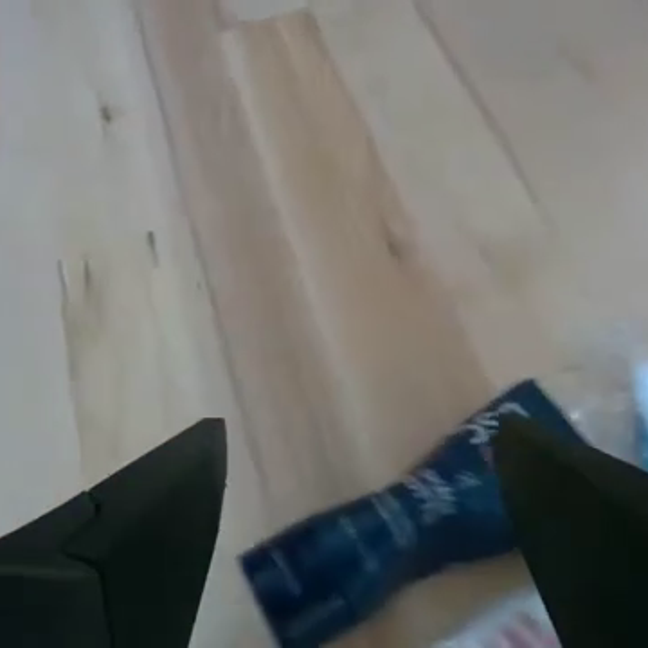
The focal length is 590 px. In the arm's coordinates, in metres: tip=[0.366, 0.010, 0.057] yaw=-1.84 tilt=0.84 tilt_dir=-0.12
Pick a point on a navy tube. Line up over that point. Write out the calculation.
Navy tube: pixel (405, 530)
Spot straight below the gripper: (384, 483)
Gap right in the picture ≈ 0.004 m
Gap up in the picture ≈ -0.011 m
Picture right, in the arm's axes = (cos(yaw), sin(yaw)) = (cos(-1.84), sin(-1.84)) = (-0.266, -0.964)
Picture up, in the arm's axes = (-sin(yaw), cos(yaw)) = (0.964, -0.266)
Move = gap right × picture right + gap up × picture up = 0.004 × (-0.266, -0.964) + (-0.011) × (0.964, -0.266) = (-0.012, -0.001) m
Target = tip + move = (0.366, 0.010) + (-0.012, -0.001) = (0.354, 0.009) m
Distance to move = √((-0.012)² + (-0.001)²) = 0.012 m
Already lined up (within 0.02 m)? 0.012 < 0.02, so yes
